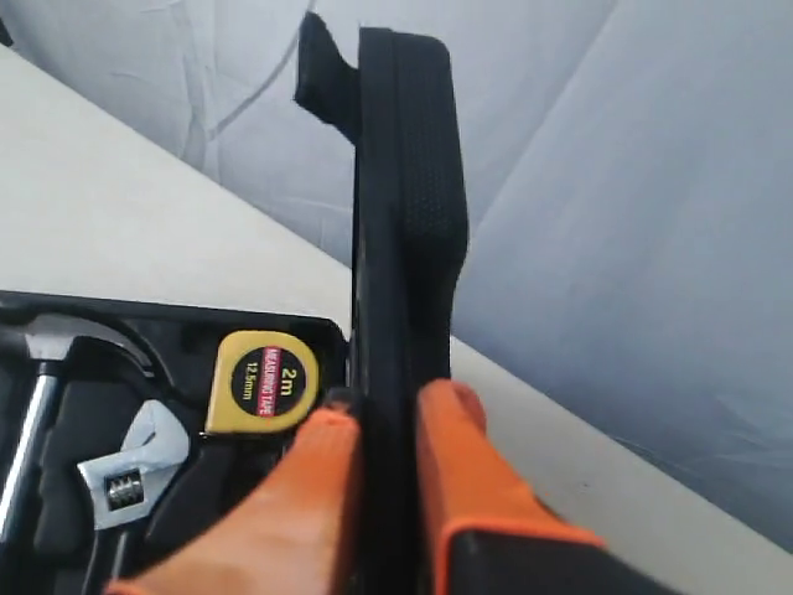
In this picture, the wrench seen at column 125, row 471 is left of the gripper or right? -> Left
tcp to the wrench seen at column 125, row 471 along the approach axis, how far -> 14.4 centimeters
